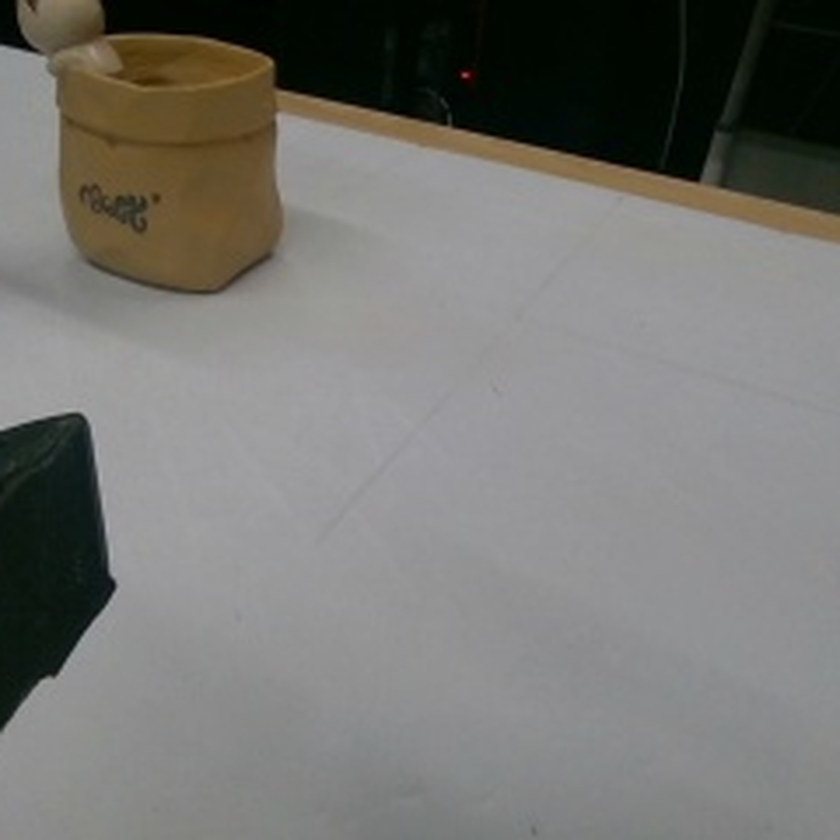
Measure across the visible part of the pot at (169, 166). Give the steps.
Physical size ≈ 7.9 cm
Edge pixels: (60, 168), (273, 160)
Apparent size = √((273 − 60)² + (168 − 160)²) = 213 px
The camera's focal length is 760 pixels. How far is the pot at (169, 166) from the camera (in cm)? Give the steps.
Depth = focal length × physical size / apparent size = 760 × 7.9 / 213 = 28.2 cm
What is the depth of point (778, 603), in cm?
18.7
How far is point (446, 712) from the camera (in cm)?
16.0
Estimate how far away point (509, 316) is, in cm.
29.1
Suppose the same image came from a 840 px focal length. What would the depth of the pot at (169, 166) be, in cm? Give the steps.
Depth = focal length × physical size / apparent size = 840 × 7.9 / 213 = 31.2 cm
